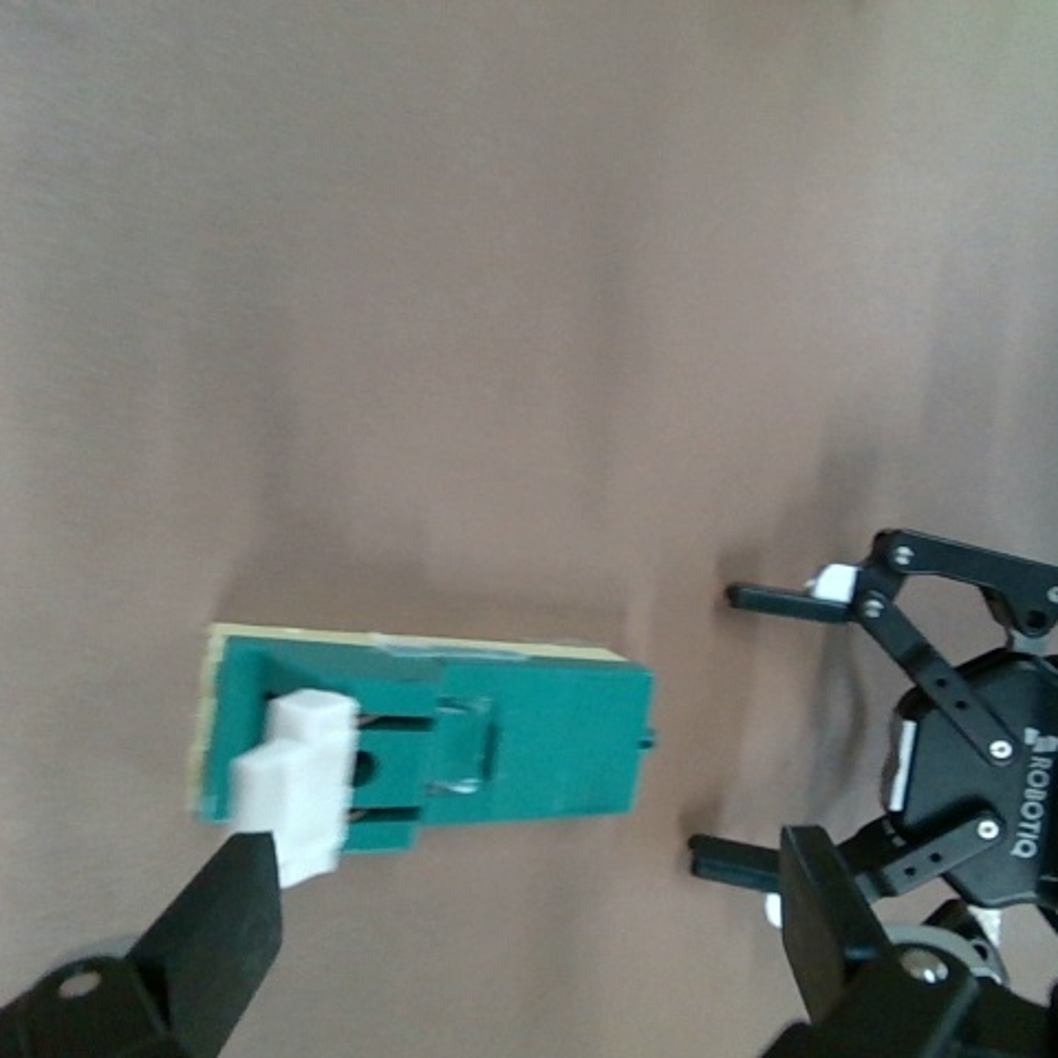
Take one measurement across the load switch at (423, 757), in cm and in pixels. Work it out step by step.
Real size ≈ 4.9 cm
Endpoints: (419, 830), (432, 638)
Size in the image = √((432 − 419)² + (830 − 638)²) = 192 px
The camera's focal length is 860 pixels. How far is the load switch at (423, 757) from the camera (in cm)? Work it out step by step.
Depth = focal length × real size / size in the image = 860 × 4.9 / 192 = 21.9 cm
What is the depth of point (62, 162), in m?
0.191
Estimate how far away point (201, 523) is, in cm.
21.4
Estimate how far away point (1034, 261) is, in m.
0.358
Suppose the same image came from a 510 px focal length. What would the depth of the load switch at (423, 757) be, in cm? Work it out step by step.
Depth = focal length × real size / size in the image = 510 × 4.9 / 192 = 13.0 cm
